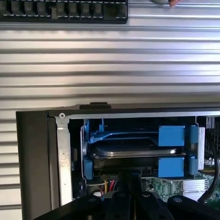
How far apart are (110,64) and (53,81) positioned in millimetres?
108

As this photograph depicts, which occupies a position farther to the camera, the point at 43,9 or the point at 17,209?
the point at 17,209

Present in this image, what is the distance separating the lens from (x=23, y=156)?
0.16 meters

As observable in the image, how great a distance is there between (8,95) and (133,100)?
0.23m

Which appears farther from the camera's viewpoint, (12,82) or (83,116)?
(12,82)

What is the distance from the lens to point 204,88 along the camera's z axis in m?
0.34

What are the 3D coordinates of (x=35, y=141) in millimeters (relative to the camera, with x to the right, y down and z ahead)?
(-64, 27, 158)

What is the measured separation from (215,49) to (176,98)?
120 millimetres

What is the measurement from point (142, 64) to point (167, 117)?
0.553ft

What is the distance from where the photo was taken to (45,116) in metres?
0.16

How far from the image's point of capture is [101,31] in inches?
12.83

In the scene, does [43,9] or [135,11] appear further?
[135,11]

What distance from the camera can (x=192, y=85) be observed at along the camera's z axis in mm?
341

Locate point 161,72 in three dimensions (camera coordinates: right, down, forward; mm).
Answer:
(98, -70, 337)

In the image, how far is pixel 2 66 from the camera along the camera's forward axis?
1.059ft

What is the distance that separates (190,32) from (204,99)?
0.13 metres

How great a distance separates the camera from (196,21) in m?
0.33

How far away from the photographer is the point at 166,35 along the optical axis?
0.33 m

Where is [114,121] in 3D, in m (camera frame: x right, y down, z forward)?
(0.005, 0.014, 0.219)

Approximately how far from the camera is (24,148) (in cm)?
15.9

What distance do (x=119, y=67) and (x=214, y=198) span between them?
0.997ft

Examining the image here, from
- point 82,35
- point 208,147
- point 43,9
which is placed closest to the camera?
point 208,147

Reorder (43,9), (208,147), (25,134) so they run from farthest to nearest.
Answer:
(43,9), (208,147), (25,134)
